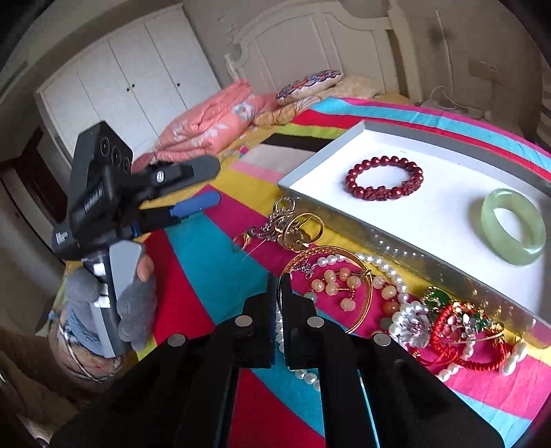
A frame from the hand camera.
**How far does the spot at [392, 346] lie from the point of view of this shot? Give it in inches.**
2.4 in

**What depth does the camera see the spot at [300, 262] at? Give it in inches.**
6.7 in

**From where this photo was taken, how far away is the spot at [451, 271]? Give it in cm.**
9.1 cm

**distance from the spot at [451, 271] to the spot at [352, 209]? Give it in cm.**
10.9 cm

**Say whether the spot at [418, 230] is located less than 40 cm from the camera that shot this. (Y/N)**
Y

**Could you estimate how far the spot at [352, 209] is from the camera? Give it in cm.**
18.6 cm

